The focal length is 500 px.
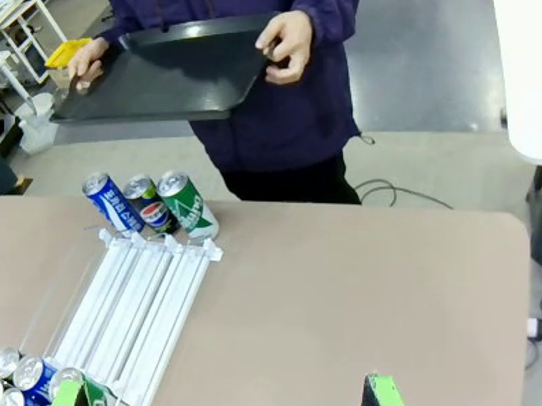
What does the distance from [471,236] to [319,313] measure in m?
0.242

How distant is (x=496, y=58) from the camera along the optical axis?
2.200 m

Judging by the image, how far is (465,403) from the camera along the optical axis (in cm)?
53.1

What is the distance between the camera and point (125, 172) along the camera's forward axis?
2491mm

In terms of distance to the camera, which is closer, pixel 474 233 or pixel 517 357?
pixel 517 357

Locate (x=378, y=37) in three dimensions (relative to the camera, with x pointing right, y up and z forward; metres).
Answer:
(0.580, 0.889, 2.551)

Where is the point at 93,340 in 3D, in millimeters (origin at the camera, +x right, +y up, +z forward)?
(-284, -220, 747)

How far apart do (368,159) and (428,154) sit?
0.825ft

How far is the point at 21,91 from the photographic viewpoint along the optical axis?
3.000m

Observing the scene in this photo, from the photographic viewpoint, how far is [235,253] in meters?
0.778

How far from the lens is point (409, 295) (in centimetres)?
64.4

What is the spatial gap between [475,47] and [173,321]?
218.0 cm

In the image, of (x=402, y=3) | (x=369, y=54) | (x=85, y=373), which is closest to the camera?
(x=85, y=373)

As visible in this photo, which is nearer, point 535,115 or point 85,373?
point 85,373

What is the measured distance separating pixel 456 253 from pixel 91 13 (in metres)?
4.321

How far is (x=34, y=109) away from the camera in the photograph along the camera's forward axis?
3.023 meters

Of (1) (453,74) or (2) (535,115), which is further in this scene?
(1) (453,74)

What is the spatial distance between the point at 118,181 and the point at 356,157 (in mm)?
1200

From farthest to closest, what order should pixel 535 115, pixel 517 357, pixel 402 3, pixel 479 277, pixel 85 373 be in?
pixel 402 3 > pixel 535 115 > pixel 85 373 > pixel 479 277 > pixel 517 357

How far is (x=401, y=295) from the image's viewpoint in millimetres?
648

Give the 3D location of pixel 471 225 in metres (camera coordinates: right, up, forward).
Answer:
(0.289, -0.030, 0.682)

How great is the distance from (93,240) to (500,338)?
0.715 meters

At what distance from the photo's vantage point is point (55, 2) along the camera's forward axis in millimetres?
4777
